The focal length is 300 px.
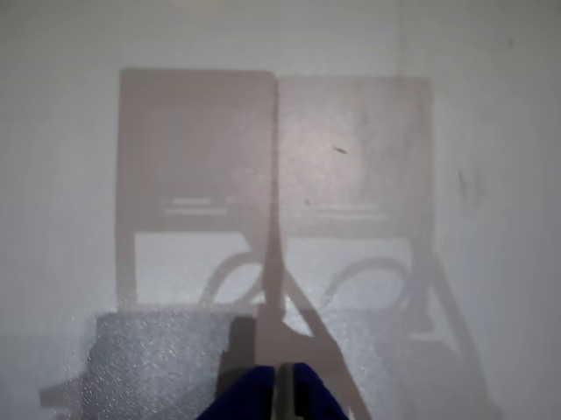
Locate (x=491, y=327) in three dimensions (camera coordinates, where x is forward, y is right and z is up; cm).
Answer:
(9.0, 6.3, -3.4)

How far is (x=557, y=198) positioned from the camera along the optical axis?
92mm

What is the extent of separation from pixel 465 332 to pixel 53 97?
0.141 meters

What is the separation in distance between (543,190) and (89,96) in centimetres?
14.0

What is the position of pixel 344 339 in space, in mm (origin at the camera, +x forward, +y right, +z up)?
(89, 19, -37)

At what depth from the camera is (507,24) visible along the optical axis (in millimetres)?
93

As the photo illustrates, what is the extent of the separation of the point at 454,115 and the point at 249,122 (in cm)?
6.2

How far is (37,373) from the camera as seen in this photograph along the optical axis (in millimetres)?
88

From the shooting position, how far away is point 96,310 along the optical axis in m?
0.089

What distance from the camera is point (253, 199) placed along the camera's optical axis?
3.56 inches

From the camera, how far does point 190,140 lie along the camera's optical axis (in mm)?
91

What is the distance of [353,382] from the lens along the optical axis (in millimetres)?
89

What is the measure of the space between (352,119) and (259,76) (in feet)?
0.101

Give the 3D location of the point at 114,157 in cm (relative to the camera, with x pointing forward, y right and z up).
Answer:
(9.0, -4.9, 1.7)

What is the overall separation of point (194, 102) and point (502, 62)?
0.095m

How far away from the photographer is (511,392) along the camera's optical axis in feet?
0.294

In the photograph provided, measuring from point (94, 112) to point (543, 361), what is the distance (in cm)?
15.5

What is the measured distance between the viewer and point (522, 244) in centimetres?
9.1
